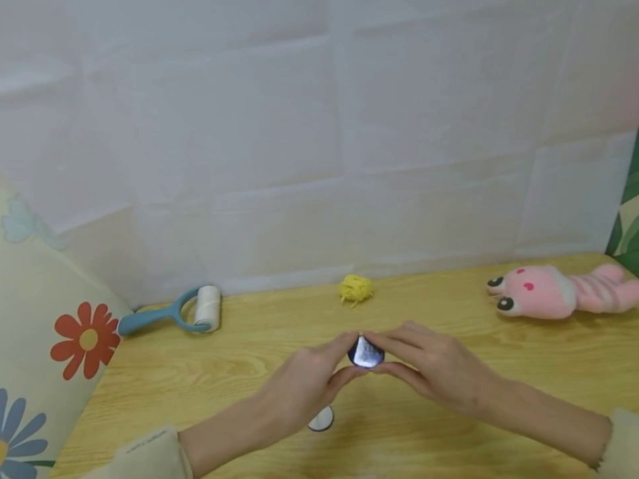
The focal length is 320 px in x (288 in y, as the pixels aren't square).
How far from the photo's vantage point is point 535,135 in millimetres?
543

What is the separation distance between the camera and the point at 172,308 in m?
0.646

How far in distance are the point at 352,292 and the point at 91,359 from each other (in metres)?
0.495

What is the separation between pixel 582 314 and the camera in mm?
567

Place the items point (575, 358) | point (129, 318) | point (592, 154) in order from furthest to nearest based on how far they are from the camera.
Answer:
point (129, 318) → point (592, 154) → point (575, 358)

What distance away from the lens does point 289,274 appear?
68.2 cm

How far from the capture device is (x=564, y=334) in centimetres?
54.4

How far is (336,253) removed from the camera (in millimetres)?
650

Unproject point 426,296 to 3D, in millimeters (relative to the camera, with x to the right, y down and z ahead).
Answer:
(210, 125, 649)

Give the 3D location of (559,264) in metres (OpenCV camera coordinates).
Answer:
(0.484, 0.056, 0.679)

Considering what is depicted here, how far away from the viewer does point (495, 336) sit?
56.1 centimetres

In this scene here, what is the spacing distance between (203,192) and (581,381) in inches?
25.87

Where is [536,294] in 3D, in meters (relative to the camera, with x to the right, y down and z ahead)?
(0.355, 0.100, 0.548)

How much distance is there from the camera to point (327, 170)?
53.8 centimetres

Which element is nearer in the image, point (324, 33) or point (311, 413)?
point (311, 413)

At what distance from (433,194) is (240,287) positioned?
44.0cm

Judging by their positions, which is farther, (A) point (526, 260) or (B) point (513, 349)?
(A) point (526, 260)

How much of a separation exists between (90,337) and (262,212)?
39.8 centimetres

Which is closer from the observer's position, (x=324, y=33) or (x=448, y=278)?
(x=324, y=33)

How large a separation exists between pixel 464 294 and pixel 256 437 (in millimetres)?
498

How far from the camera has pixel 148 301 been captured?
704 millimetres

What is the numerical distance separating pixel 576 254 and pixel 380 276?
393 millimetres

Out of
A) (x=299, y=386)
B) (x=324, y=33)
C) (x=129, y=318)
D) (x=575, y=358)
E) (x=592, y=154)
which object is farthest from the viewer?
(x=129, y=318)
